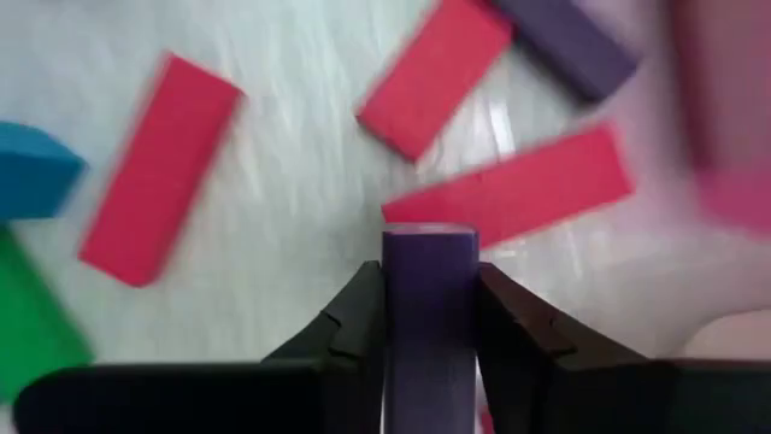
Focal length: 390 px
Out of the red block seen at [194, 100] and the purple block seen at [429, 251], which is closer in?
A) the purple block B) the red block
A)
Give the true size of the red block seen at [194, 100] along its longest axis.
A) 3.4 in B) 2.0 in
A)
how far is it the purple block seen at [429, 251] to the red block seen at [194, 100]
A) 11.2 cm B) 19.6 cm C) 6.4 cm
A)
